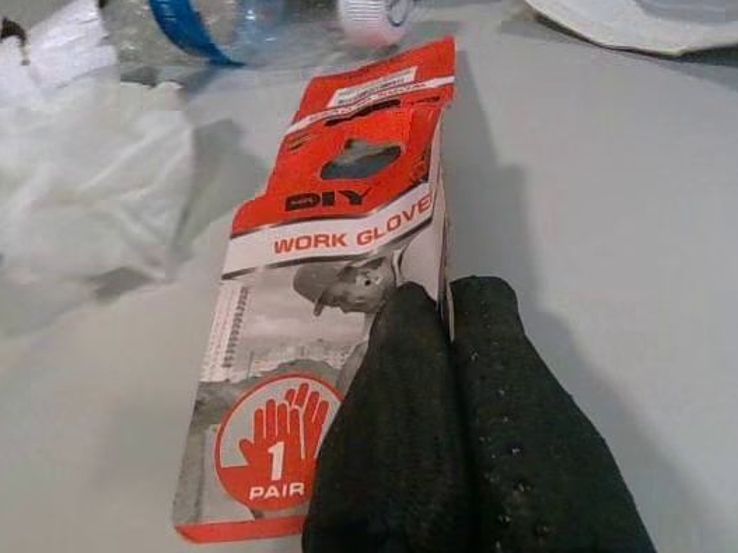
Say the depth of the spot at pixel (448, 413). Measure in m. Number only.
0.065
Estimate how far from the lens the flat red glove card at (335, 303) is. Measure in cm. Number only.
11.6
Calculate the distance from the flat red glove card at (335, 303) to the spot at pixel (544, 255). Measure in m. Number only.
0.051
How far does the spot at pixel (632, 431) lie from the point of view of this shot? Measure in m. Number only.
0.099
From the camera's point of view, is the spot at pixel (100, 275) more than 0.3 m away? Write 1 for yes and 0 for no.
0
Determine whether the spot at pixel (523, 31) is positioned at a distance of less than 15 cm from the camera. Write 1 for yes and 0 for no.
0
